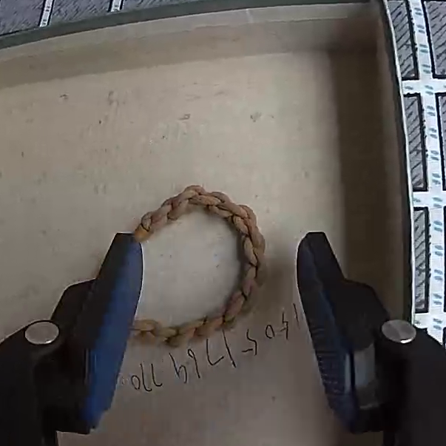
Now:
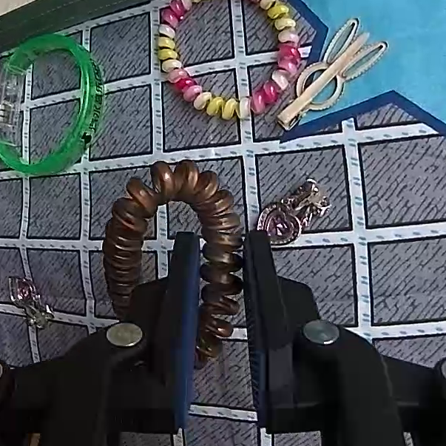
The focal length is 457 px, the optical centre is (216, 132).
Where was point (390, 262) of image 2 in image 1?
out of view
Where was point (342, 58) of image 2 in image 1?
out of view
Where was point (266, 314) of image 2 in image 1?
on the gripper
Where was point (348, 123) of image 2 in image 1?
out of view
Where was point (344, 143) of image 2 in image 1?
out of view
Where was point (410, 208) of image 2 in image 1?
out of view
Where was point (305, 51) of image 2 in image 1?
out of view
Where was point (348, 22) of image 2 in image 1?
out of view
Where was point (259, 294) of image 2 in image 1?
on the gripper
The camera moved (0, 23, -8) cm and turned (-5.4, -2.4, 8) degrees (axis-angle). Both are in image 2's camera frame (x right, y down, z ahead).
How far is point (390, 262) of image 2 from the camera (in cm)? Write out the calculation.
In image 1: out of view, so can't triangulate
Depth ≈ 16.0 cm
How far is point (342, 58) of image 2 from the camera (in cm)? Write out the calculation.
In image 1: out of view, so can't triangulate
Depth ≈ 18.0 cm
